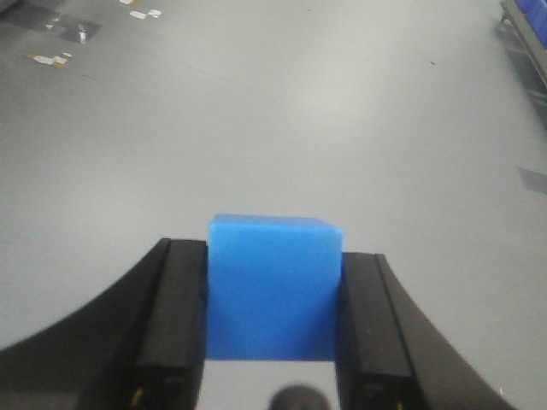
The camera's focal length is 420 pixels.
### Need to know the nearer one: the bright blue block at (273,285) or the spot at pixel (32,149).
the bright blue block at (273,285)

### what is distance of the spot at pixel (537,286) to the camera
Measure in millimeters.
about 1429 millimeters

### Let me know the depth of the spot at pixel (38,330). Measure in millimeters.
about 976 millimeters

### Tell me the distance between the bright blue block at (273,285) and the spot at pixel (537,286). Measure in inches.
about 64.3 inches

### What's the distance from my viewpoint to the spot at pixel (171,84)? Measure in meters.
about 1.715 meters

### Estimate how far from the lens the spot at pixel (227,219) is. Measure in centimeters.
about 12.1 centimeters

